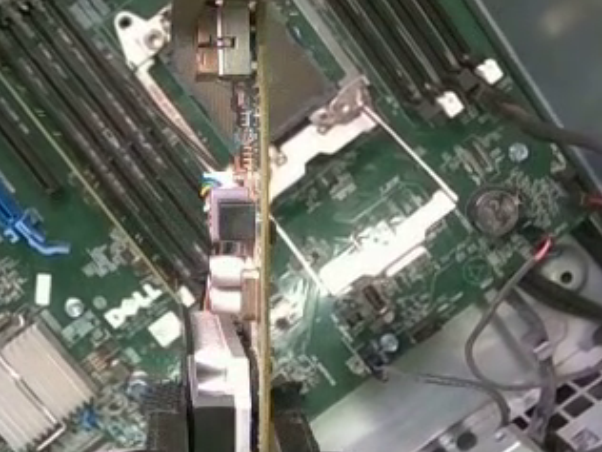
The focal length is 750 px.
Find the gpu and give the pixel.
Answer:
(242, 191)

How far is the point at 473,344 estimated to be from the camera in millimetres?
375

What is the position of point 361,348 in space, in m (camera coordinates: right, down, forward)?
(0.026, 0.054, 0.348)

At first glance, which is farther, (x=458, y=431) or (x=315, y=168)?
(x=458, y=431)

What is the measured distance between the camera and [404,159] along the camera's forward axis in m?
0.335

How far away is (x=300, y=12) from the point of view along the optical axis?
1.027 feet

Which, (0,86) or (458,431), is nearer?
(0,86)

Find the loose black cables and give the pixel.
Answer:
(591, 308)

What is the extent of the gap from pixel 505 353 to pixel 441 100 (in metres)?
0.134

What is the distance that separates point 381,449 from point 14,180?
0.215 metres

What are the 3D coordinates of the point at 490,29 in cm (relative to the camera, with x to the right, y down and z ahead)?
(7.9, -8.3, 32.6)

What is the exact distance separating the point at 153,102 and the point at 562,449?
0.687 ft

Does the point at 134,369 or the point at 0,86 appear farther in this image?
the point at 134,369

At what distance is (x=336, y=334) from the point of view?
1.133 feet

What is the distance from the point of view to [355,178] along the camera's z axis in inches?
13.11

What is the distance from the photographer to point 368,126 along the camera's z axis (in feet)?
1.035

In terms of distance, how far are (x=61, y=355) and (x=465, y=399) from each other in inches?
7.60

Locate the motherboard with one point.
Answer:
(412, 212)

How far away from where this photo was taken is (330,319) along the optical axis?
1.127ft

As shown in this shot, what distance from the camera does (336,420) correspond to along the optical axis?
1.213ft
